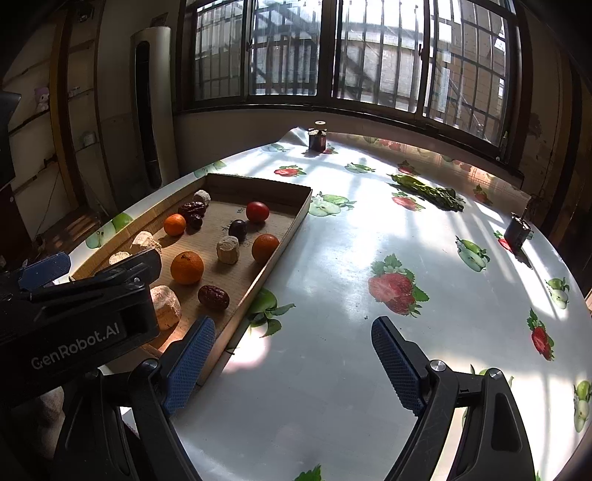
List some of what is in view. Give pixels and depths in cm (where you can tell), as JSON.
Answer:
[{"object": "fruit-print tablecloth", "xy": [370, 259], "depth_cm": 26.5}, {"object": "shallow cardboard tray", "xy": [292, 222]}, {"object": "small dark jar", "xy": [318, 138], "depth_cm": 63.4}, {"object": "red tomato", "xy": [257, 211], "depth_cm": 29.5}, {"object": "largest", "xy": [187, 267], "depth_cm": 20.1}]

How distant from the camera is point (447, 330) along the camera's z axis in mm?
184

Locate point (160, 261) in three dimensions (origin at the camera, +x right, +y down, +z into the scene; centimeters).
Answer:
(-7.6, 0.3, 11.4)

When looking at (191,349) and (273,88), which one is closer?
(191,349)

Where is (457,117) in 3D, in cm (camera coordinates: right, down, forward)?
(98.7, -83.0, 89.9)

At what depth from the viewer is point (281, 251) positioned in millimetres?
246

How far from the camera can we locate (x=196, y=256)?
21.3 centimetres

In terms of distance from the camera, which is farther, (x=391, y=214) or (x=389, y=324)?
(x=391, y=214)

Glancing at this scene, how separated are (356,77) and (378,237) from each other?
4.443 feet

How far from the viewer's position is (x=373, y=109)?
3.692ft

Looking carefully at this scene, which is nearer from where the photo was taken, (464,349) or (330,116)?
(464,349)

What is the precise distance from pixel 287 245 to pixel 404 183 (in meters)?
0.357

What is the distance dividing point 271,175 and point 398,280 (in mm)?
345

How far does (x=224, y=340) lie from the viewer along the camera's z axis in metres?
0.159

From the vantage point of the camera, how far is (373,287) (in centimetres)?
23.0

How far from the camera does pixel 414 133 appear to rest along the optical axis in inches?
39.24

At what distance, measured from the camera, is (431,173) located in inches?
22.33

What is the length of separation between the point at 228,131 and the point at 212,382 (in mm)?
1731
